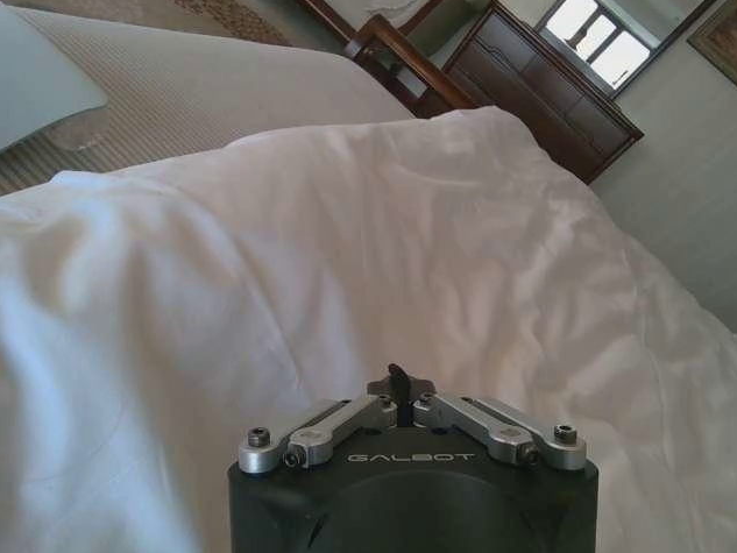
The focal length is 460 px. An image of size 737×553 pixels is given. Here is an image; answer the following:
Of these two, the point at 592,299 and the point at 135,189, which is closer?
the point at 135,189

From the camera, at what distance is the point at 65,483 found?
14.0 cm

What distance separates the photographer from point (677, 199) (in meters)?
2.957

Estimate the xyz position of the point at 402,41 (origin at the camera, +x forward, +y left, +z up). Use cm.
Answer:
(148.4, -11.0, 75.9)

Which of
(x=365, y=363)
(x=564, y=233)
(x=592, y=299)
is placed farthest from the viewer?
(x=564, y=233)

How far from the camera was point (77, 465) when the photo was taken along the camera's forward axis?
0.143m

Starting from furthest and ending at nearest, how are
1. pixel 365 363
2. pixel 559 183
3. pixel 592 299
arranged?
pixel 559 183, pixel 592 299, pixel 365 363

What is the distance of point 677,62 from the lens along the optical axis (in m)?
2.723

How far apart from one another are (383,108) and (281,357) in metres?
1.194

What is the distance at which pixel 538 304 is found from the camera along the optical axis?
0.507m

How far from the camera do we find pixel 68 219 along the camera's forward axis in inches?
7.40

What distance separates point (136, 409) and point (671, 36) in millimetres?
3443

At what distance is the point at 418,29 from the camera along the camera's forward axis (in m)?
2.594

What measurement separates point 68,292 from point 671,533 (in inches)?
16.29

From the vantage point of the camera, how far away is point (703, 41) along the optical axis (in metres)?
2.638

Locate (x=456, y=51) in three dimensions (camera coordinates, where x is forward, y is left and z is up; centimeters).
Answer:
(274.3, -53.0, 134.2)

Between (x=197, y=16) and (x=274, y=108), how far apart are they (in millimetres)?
1624

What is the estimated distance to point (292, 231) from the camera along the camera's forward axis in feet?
0.830

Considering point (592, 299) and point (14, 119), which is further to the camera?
point (592, 299)

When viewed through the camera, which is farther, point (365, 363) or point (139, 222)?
point (365, 363)

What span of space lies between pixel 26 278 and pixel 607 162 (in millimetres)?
2961

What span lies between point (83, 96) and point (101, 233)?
34.6 cm

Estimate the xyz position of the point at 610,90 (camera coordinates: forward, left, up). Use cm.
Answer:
(287.4, -152.6, 117.4)
